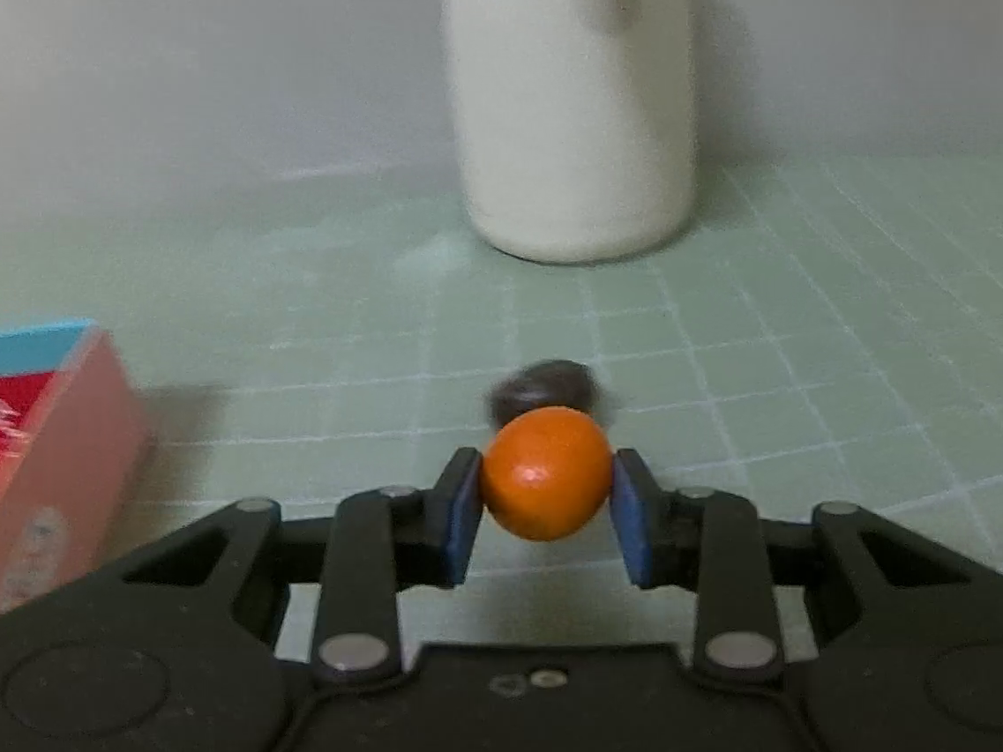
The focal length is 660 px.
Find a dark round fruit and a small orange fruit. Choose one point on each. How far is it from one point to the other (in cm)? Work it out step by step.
Dark round fruit: at (554, 380), depth ≈ 21.2 cm
Small orange fruit: at (549, 464), depth ≈ 13.0 cm
Gap in the image plane ≈ 0.8 cm
Depth gap = 21.2 - 13.0 = 8.2 cm
Straight-line distance = sqrt(gap in the image plane^2 + depth gap^2) = sqrt(0.8^2 + 8.2^2) = 8.2 cm
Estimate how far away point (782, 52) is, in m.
0.422
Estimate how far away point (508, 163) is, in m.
0.313
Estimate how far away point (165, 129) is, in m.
0.422
